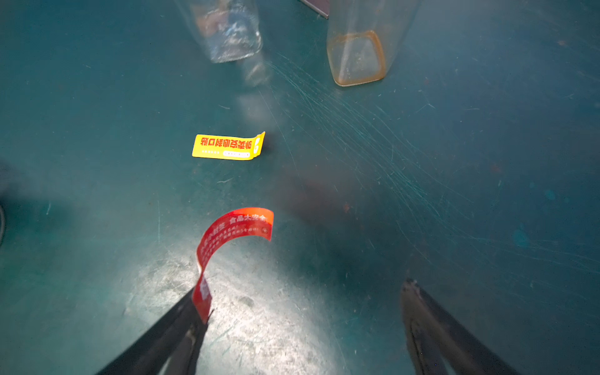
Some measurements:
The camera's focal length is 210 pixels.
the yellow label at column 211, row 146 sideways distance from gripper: left by 0.087 m
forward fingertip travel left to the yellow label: 0.132 m
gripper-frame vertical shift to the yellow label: up by 0.022 m
